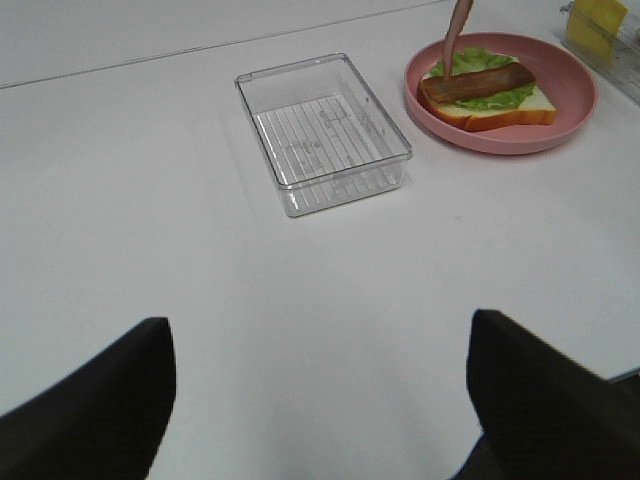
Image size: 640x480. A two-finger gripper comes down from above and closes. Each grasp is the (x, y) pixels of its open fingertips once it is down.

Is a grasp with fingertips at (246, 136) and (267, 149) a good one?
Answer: No

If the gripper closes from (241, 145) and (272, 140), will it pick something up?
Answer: Yes

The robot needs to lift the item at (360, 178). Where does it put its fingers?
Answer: [[241, 159], [282, 150]]

